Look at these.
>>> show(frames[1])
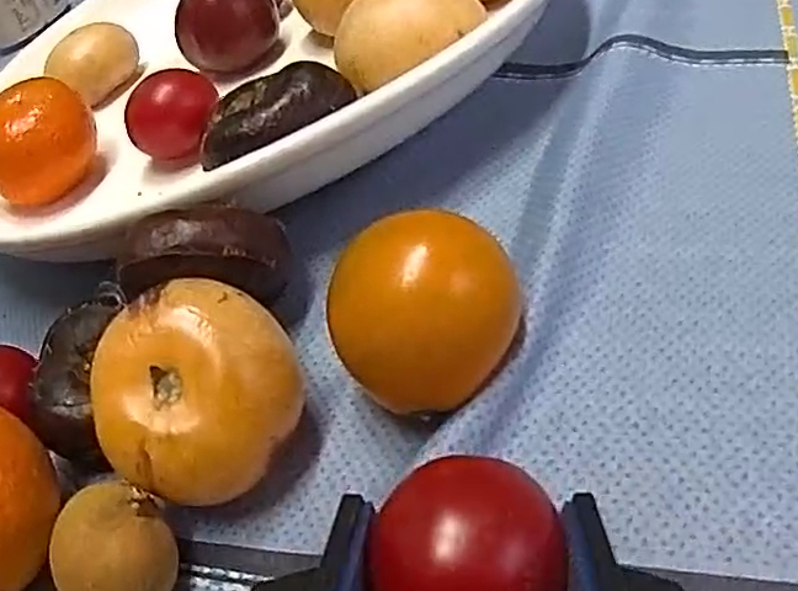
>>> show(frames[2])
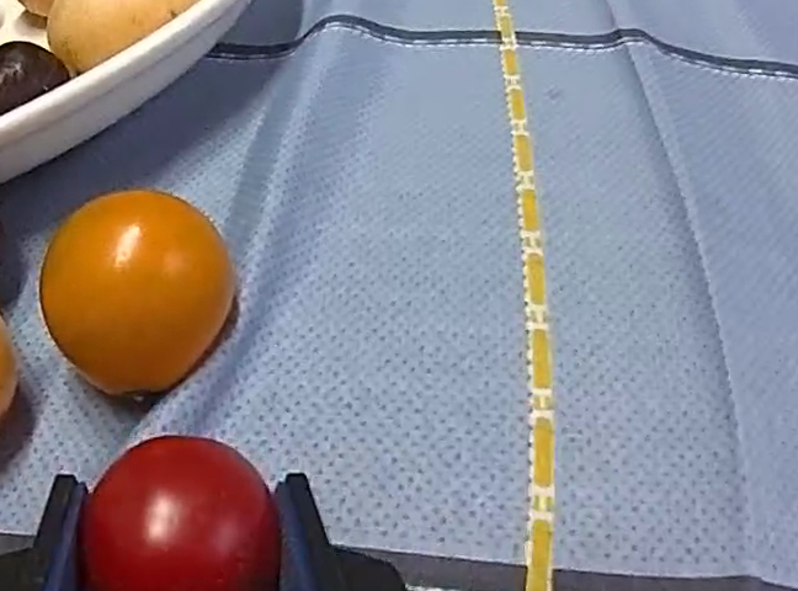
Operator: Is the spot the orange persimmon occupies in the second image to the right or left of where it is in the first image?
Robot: left
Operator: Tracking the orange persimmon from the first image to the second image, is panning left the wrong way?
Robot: no
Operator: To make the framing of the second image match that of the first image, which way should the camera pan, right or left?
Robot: left
